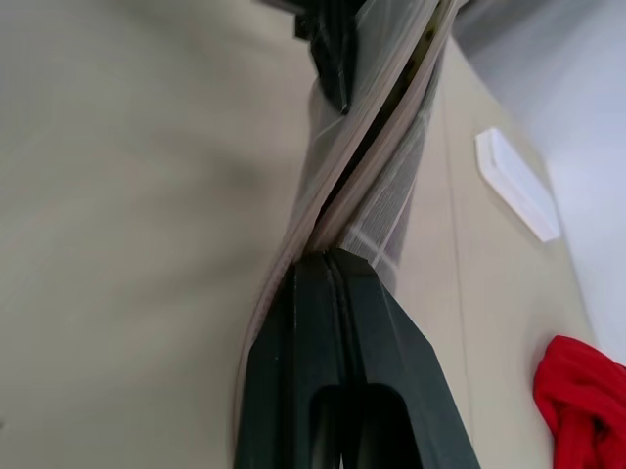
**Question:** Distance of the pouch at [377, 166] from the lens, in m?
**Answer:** Approximately 0.094 meters.

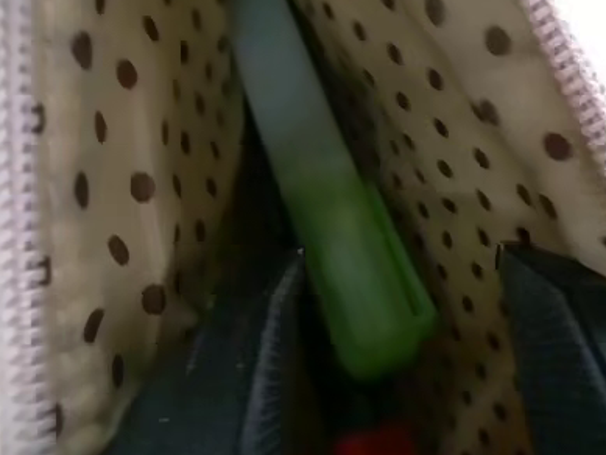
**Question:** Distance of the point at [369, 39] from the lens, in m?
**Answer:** Approximately 0.122 meters.

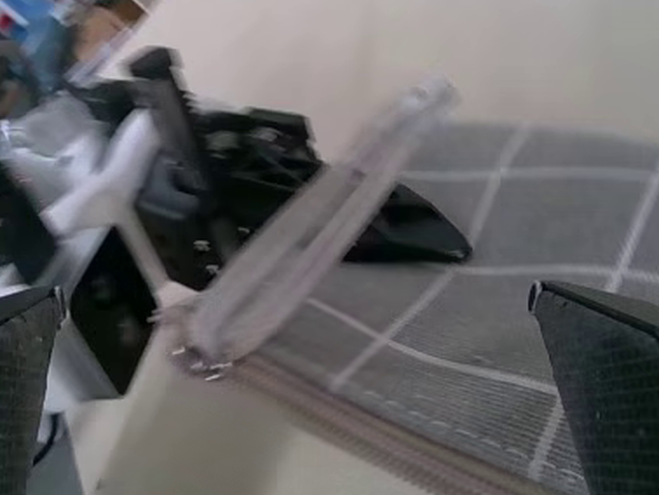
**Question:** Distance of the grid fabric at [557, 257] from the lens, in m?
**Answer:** Approximately 0.203 meters.

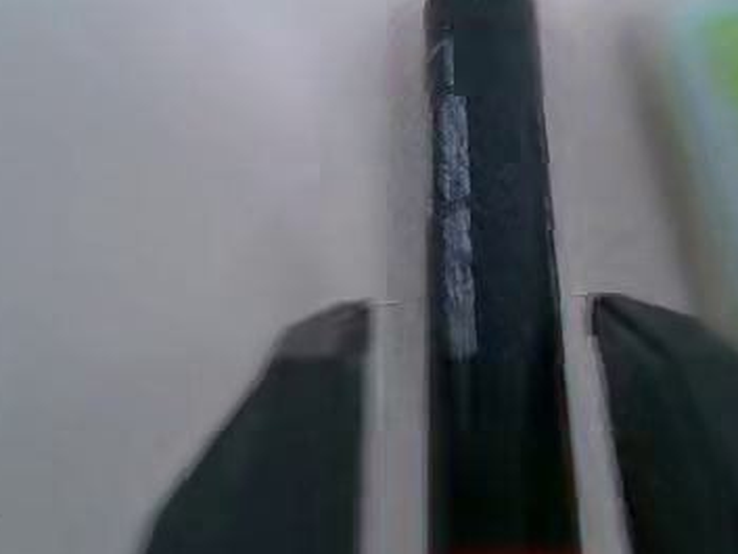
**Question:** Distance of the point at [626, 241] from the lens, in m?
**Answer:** Approximately 0.124 meters.

